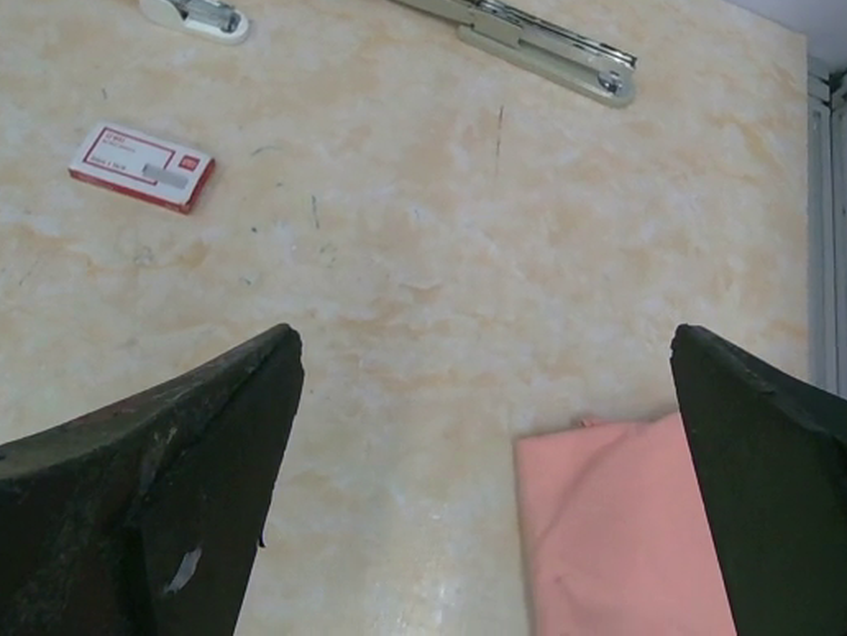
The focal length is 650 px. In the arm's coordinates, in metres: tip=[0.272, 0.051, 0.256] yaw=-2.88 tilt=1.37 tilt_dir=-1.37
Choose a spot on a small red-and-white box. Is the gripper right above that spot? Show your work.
Small red-and-white box: pixel (125, 160)
Where the gripper would land: (369, 481)
Offset right in the image: about -0.164 m
Offset up in the image: about 0.172 m
Image right, in the arm's axes = (cos(yaw), sin(yaw)) = (cos(-2.88), sin(-2.88)) = (-0.966, -0.259)
Image up, in the arm's axes = (-sin(yaw), cos(yaw)) = (0.259, -0.966)
Move = offset right * image right + offset up * image up = -0.164 * (-0.966, -0.259) + 0.172 * (0.259, -0.966) = (0.203, -0.124) m
Goal = tip + move = (0.272, 0.051) + (0.203, -0.124) = (0.475, -0.073) m
Length of the move = sqrt(0.203^2 + (-0.124)^2) = 0.238 m
Lined up (within 0.02 m)? 0.238 >= 0.02, so no
